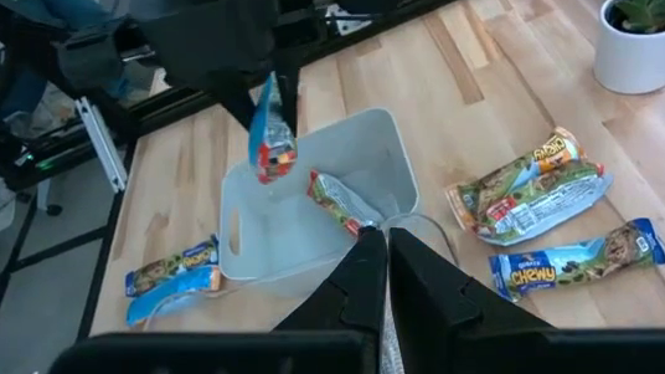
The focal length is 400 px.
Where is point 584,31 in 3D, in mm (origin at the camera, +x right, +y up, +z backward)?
(296, 182, -451)

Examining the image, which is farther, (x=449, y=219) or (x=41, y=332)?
(x=41, y=332)

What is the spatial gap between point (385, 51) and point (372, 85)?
6.6cm

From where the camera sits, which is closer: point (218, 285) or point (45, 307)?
point (218, 285)

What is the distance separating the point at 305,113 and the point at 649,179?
0.404 m

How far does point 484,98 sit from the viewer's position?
459 mm

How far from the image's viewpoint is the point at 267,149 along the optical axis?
22.9cm

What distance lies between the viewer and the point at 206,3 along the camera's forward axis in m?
0.148

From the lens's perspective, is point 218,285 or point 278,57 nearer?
point 278,57

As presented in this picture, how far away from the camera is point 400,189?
430 mm

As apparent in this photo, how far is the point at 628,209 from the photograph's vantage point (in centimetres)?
33.2

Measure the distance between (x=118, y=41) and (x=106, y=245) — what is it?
45.6 cm

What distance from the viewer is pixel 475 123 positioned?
44.6 cm

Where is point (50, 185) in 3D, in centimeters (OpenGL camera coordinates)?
(-156.5, 0.8, -231.7)

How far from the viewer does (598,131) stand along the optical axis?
0.381 meters

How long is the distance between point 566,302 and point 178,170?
20.91 inches

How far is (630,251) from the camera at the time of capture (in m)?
0.298

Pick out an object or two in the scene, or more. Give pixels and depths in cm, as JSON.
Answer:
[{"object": "green plant", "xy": [642, 34], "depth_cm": 34.6}]
